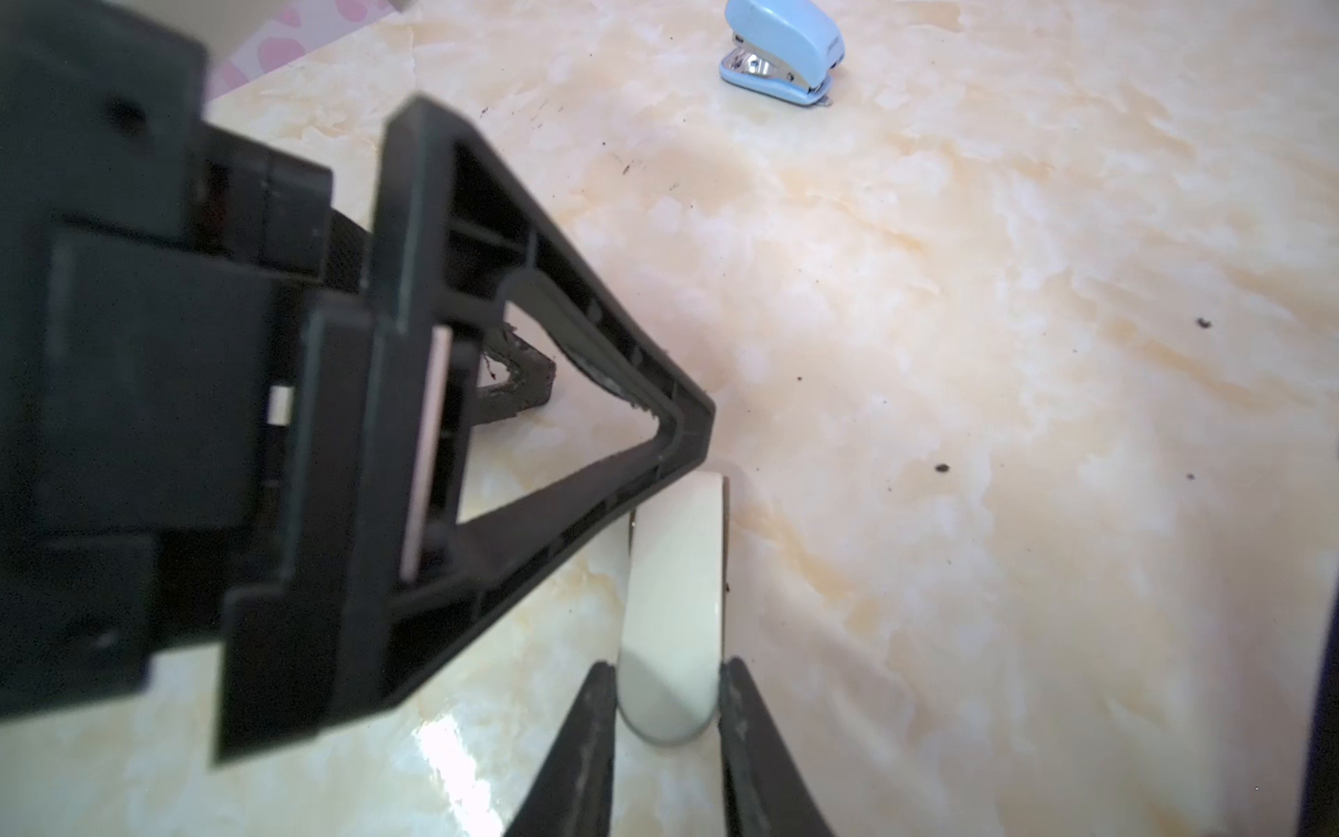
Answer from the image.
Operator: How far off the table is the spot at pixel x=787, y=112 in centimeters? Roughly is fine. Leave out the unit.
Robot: 0
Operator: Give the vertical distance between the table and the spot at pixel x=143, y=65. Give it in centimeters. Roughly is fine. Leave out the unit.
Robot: 13
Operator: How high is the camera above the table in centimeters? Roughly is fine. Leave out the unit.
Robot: 15
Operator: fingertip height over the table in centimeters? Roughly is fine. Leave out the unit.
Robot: 4
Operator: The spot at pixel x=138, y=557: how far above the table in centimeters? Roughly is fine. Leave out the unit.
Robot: 10
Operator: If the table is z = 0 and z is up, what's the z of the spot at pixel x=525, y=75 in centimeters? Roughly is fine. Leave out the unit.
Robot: 0
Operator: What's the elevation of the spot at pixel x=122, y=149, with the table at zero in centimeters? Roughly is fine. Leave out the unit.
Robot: 12
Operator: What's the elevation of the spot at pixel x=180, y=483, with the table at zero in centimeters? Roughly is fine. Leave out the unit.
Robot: 11
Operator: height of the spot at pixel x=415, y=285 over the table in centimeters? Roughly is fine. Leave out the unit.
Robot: 11
